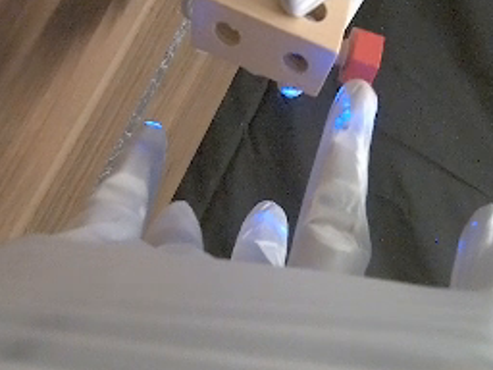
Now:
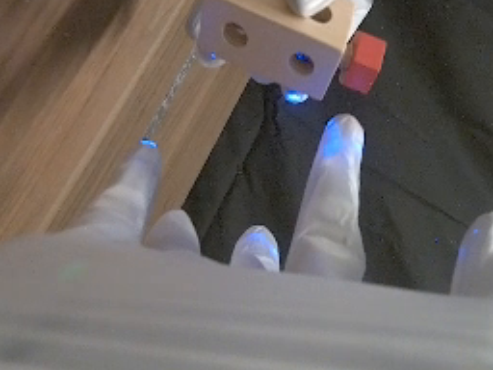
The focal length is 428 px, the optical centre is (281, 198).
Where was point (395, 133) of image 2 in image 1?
[409, 94]
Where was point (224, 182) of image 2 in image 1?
[229, 145]
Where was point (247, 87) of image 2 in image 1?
hidden
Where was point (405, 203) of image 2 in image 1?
[416, 167]
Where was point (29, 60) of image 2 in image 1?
[4, 21]
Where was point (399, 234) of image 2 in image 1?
[410, 199]
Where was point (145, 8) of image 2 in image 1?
out of view
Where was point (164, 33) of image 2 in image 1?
out of view
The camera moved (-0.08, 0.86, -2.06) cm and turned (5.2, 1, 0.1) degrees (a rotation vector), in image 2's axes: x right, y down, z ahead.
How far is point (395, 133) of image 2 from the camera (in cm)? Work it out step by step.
Same point in image 1: (409, 94)
Lens distortion: small, but non-square pixels can throw off triangulation
Depth by eye: about 74.3 cm
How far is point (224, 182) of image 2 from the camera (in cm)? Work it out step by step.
Same point in image 1: (229, 145)
Lens distortion: small
Corrected for the turn = (229, 145) rotated by (-5.2, -1, -0.1) degrees = (222, 184)
Shift in x = 222 - 224 = -2 px, too small to triangulate
Depth by eye: about 67.5 cm
